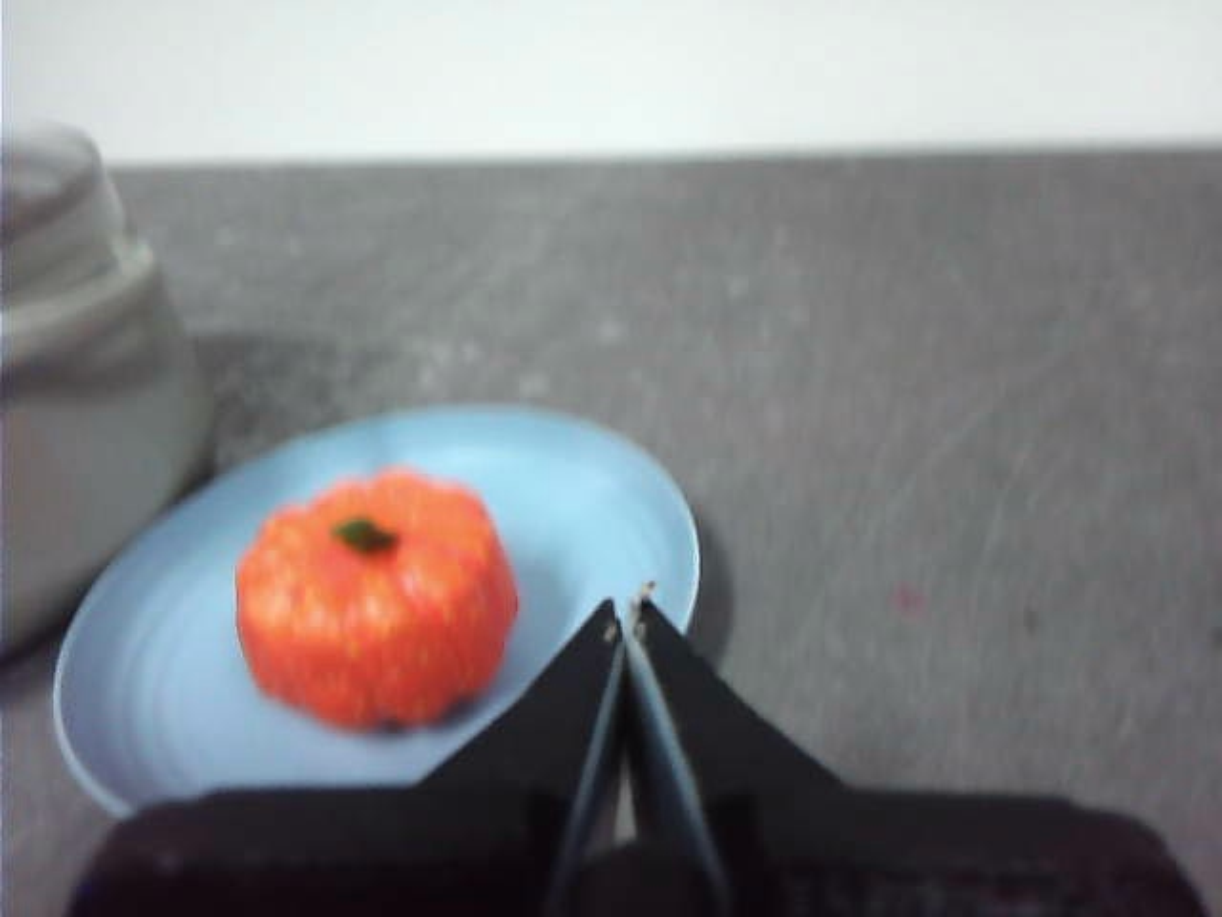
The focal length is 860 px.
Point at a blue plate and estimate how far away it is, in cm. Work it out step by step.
Pixel: (163, 717)
Opposite edges: (66, 754), (654, 460)
Size in pixels = √((654 − 66)² + (754 − 460)²) = 657 px
True size ≈ 19.9 cm
Depth = focal length × true size ÷ size in pixels = 860 × 19.9 ÷ 657 = 26.0 cm
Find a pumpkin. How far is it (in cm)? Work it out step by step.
Pixel: (375, 587)
Opposite edges: (239, 639), (509, 569)
Size in pixels = √((509 − 239)² + (639 − 569)²) = 279 px
True size ≈ 7.5 cm
Depth = focal length × true size ÷ size in pixels = 860 × 7.5 ÷ 279 = 23.1 cm
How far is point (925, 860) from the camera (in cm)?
5.3
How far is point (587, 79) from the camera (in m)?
0.733
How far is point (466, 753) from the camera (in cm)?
8.5
